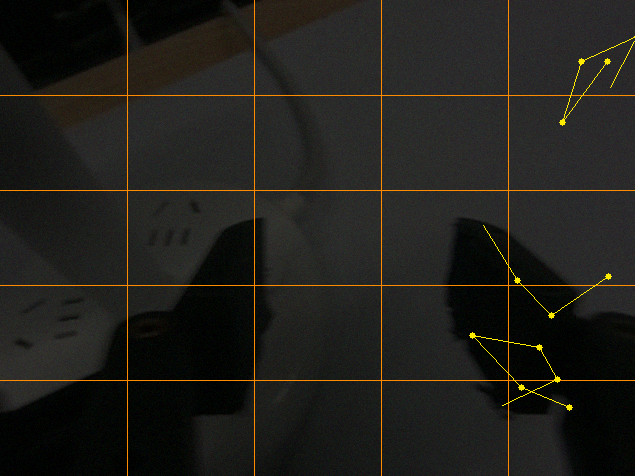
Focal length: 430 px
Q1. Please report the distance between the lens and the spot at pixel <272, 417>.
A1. about 0.126 metres

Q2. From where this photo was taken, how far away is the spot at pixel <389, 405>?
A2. about 0.147 metres

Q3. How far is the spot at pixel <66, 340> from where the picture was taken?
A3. about 0.141 metres

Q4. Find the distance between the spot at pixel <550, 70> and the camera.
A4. about 0.238 metres

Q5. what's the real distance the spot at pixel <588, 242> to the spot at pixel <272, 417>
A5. about 0.142 metres

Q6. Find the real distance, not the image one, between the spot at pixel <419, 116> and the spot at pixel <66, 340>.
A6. about 0.190 metres

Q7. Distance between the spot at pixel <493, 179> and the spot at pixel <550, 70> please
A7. about 0.092 metres

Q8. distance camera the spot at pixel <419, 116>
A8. about 0.229 metres

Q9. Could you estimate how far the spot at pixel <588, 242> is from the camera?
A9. about 0.174 metres

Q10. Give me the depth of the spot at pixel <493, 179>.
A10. about 0.198 metres

